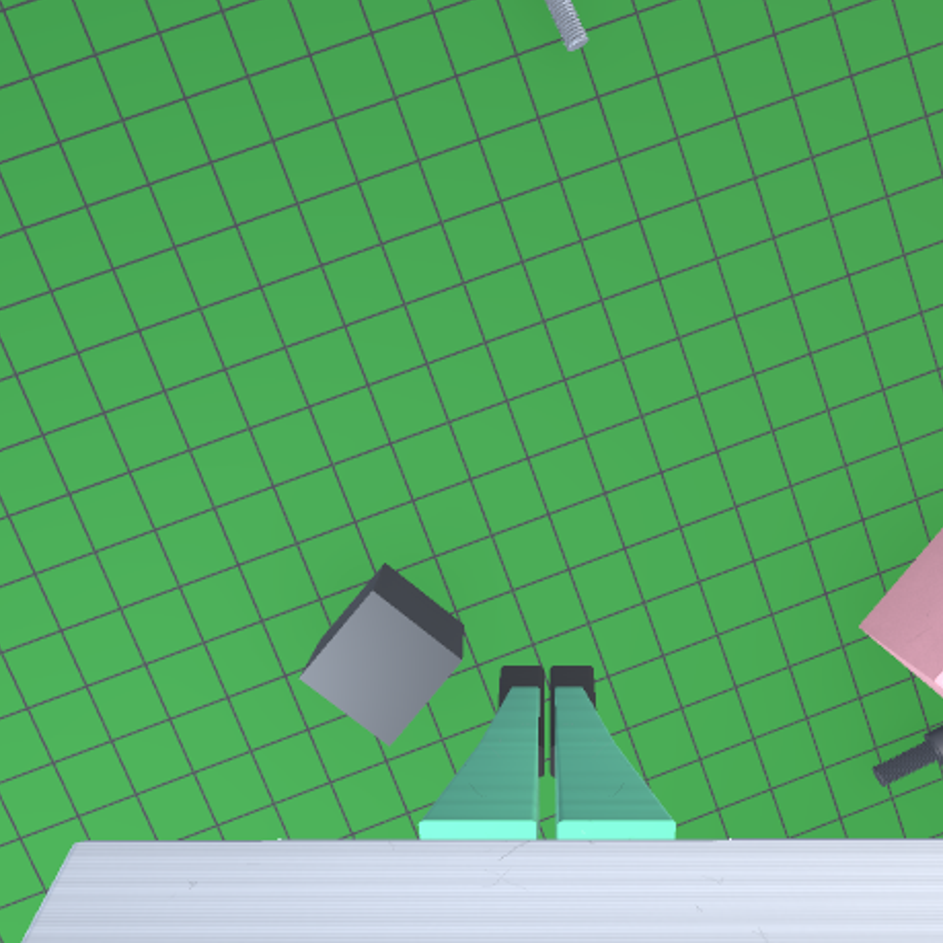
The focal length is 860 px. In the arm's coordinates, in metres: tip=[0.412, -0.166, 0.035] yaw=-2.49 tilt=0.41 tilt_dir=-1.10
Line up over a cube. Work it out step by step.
Cube: at (387, 654)
Going straight down, the gripper lands at: (525, 576)
Gap right in the image: about -0.033 m
Gap up in the image: about -0.011 m
Image right, in the arm's axes = (cos(yaw), sin(yaw)) = (cos(-2.49), sin(-2.49)) = (-0.795, -0.606)
Image up, in the arm's axes = (-sin(yaw), cos(yaw)) = (0.606, -0.795)
Move = gap right * image right + gap up * image up = -0.033 * (-0.795, -0.606) + (-0.011) * (0.606, -0.795) = (0.020, 0.029) m
Target = tip + move = (0.412, -0.166) + (0.020, 0.029) = (0.432, -0.137) m
Distance to move = sqrt(0.020^2 + 0.029^2) = 0.035 m
Lined up before moving (within 0.02 m)? 0.035 >= 0.02, so no
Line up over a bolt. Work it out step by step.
Bolt: at (921, 755)
Going straight down, the gripper lands at: (525, 576)
Gap right in the image: about 0.110 m
Gap up in the image: about -0.052 m
Image right, in the arm's axes = (cos(yaw), sin(yaw)) = (cos(-2.49), sin(-2.49)) = (-0.795, -0.606)
Image up, in the arm's axes = (-sin(yaw), cos(yaw)) = (0.606, -0.795)
Move = gap right * image right + gap up * image up = 0.110 * (-0.795, -0.606) + (-0.052) * (0.606, -0.795) = (-0.119, -0.025) m
Target = tip + move = (0.412, -0.166) + (-0.119, -0.025) = (0.293, -0.191) m
Distance to move = sqrt((-0.119)^2 + (-0.025)^2) = 0.122 m
Lined up before moving (within 0.02 m)? 0.122 >= 0.02, so no
